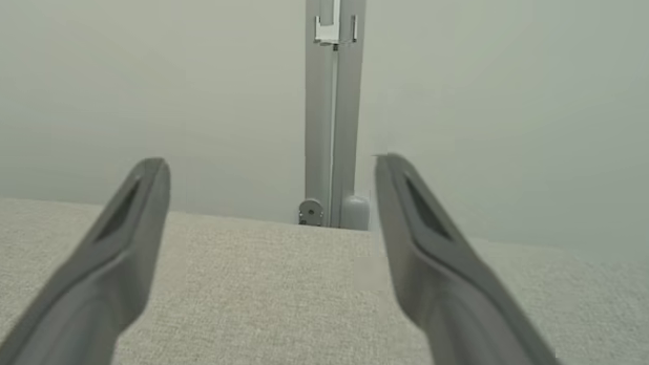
Input: the depth at point (621, 204), in m? Roughly is fine.
Output: 0.72 metres
Input: how about point (507, 13), is it farther than 1 metre from the camera
Reply YES or NO.
Output: NO
Input: How much distance lies between point (621, 204) and point (590, 168), point to point, in m? Roughly is fine.
Output: 0.06 metres
Input: What distance separates point (421, 137) from the camera, in m? Roughly is fine.
Output: 0.72 metres
Input: what depth is point (93, 152) at
[m] Roughly is fine.
Output: 0.76 metres
Input: Let me check the distance from point (507, 13) to point (160, 68). [m] Roughly is fine.
Output: 0.45 metres
Input: Find the distance between point (594, 178) and the camera. [m] Roughly is fine.
Output: 0.71 metres
Input: Any idea how far point (93, 152) is from point (594, 178), in m? Roughly is fine.
Output: 0.70 metres
